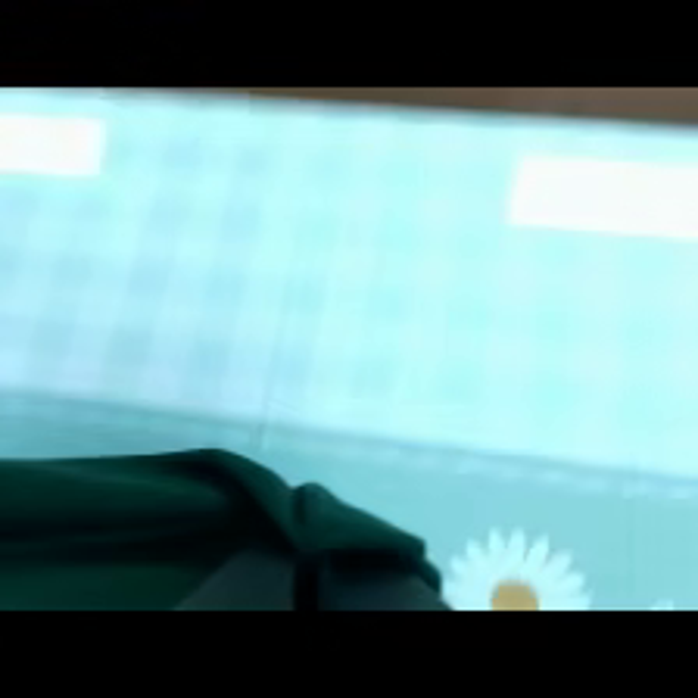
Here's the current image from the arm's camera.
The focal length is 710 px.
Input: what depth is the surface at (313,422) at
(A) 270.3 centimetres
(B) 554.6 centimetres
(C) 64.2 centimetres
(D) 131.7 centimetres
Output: C
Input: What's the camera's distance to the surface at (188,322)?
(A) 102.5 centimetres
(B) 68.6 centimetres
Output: B
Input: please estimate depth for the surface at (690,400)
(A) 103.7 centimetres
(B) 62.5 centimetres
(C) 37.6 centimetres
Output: B
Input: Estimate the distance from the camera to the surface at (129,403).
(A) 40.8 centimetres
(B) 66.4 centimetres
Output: B
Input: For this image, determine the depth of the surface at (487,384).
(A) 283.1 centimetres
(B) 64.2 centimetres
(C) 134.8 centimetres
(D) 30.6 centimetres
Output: B
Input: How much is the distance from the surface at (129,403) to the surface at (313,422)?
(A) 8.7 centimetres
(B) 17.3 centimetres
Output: B
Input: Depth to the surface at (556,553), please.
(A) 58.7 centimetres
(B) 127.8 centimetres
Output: A
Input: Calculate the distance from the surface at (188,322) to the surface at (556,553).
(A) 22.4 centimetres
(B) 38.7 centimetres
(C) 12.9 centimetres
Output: B
